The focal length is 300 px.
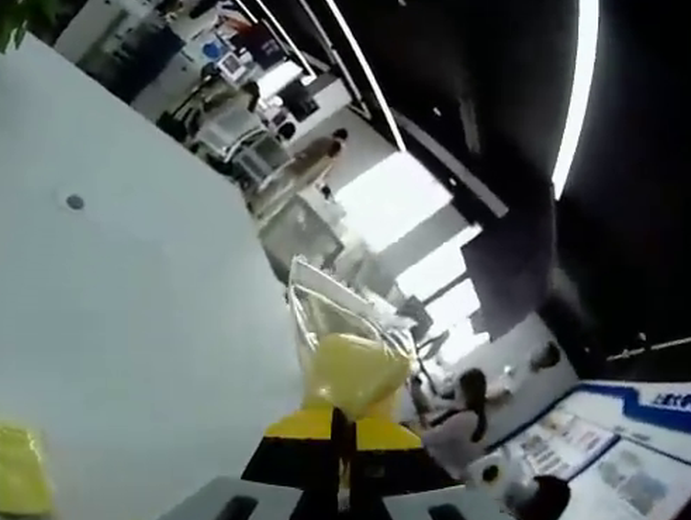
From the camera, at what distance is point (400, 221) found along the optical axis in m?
4.451

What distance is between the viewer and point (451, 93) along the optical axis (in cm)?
276.1

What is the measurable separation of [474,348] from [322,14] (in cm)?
525.5

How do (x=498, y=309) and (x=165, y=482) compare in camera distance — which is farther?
(x=498, y=309)

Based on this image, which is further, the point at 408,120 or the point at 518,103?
the point at 408,120

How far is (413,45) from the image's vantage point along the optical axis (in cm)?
256.4

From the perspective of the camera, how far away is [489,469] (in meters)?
0.267

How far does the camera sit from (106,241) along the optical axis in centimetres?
37.6

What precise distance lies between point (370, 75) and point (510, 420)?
483.4cm

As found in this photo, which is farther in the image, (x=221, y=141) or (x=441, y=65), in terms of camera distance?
(x=441, y=65)

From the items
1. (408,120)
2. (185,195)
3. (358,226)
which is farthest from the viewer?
(358,226)

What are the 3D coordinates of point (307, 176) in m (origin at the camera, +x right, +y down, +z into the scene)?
(-0.403, -0.883, 3.077)

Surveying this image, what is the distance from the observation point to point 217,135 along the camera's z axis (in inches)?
83.08

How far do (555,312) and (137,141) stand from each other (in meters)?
4.396

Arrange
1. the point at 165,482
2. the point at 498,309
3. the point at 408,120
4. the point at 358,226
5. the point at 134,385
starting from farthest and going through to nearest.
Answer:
the point at 358,226, the point at 408,120, the point at 498,309, the point at 134,385, the point at 165,482

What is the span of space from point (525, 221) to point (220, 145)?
7.496 ft

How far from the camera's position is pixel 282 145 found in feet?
8.697

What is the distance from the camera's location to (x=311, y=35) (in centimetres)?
442.2

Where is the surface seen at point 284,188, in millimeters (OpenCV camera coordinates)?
(-631, -752, 3020)

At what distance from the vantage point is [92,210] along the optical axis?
36.9 centimetres

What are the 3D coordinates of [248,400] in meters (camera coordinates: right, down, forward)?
(-0.178, 0.256, 0.481)

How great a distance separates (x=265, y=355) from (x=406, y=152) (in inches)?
186.19

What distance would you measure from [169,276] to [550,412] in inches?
154.42
